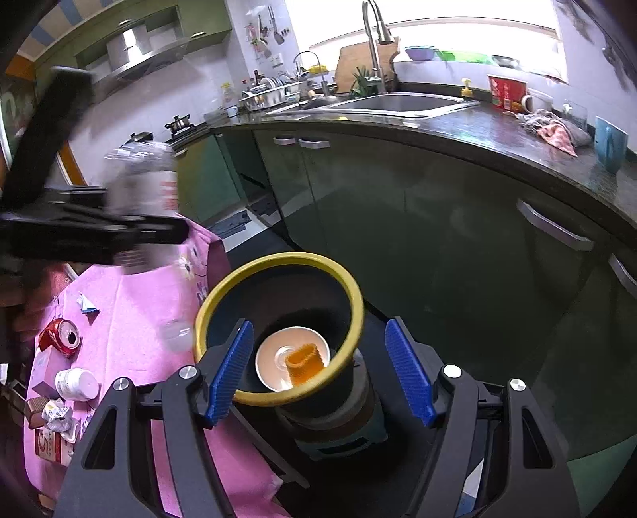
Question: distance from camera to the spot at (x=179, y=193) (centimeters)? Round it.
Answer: 165 centimeters

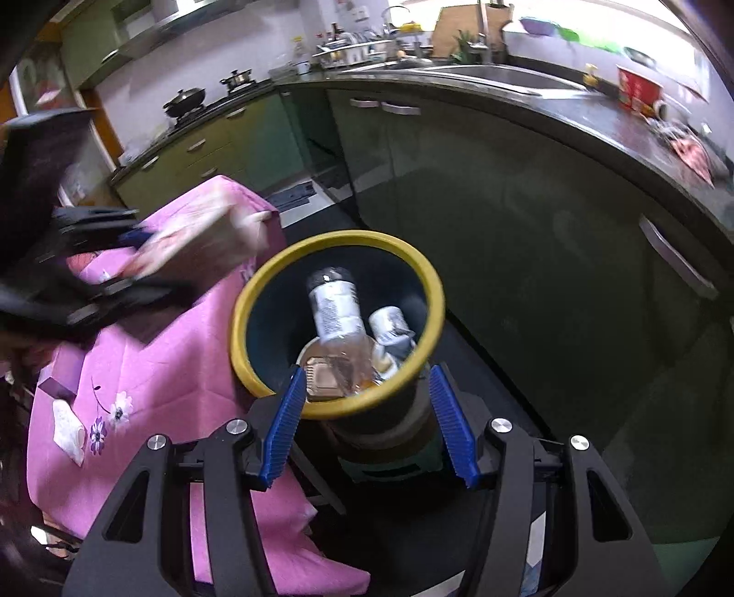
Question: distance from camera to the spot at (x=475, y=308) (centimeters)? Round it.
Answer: 75 centimeters

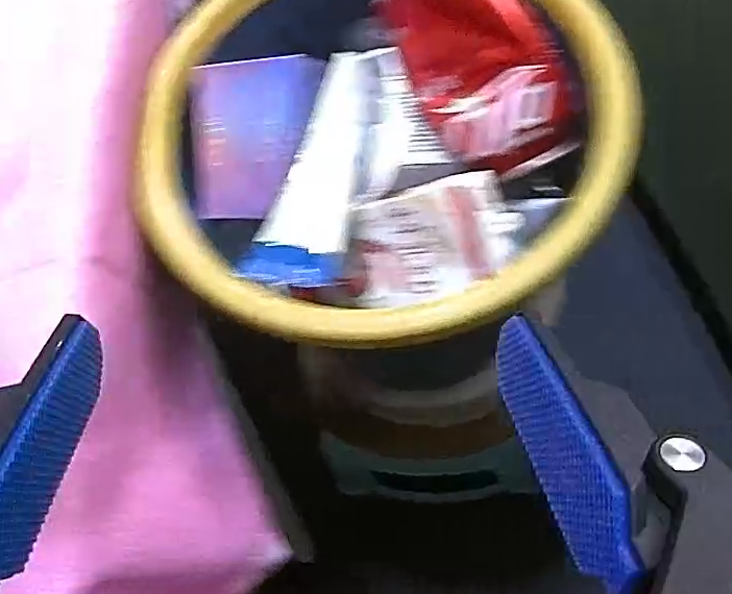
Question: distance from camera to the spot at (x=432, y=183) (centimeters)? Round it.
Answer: 28 centimeters

